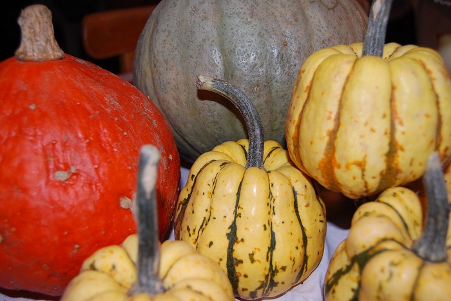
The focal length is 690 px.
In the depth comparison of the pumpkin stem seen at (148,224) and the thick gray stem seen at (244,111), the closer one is the pumpkin stem.
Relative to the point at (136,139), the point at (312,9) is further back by 6 cm.
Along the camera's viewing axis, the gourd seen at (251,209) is 37 cm out.
